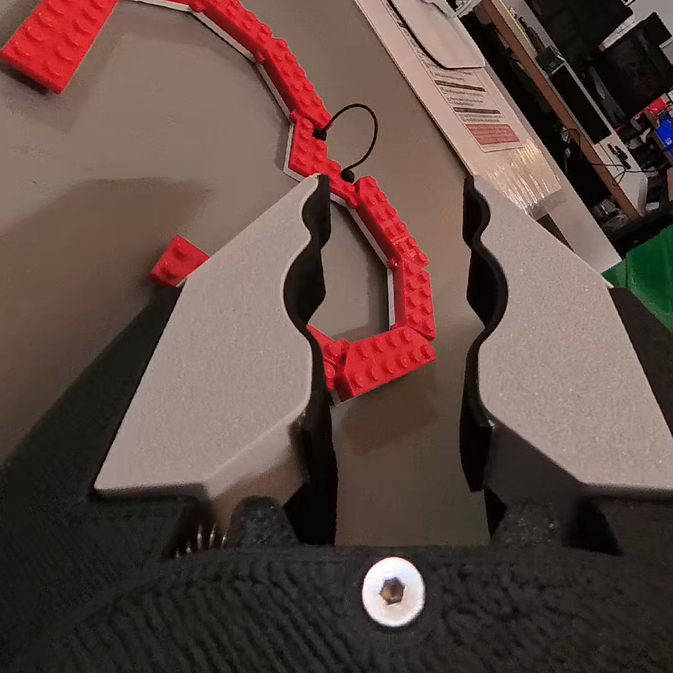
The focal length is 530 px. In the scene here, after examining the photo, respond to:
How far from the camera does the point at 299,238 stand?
10.6cm

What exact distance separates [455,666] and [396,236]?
186 mm

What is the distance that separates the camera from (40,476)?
0.07 metres

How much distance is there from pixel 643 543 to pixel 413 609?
0.03m

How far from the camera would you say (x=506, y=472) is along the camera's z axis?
74mm

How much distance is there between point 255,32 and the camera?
21.4cm

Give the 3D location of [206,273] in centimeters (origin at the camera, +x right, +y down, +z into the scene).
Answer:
(-2.4, -1.3, 10.1)

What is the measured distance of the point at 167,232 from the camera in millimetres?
160

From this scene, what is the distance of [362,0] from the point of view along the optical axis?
0.34 metres

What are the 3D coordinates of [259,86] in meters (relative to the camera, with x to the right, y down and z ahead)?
(-0.034, -0.110, 0.218)

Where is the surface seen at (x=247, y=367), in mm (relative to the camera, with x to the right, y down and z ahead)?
(-13, 3, 84)

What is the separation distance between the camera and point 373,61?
0.31 meters

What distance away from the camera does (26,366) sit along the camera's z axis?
0.12 metres

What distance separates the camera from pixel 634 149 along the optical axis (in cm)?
342.8
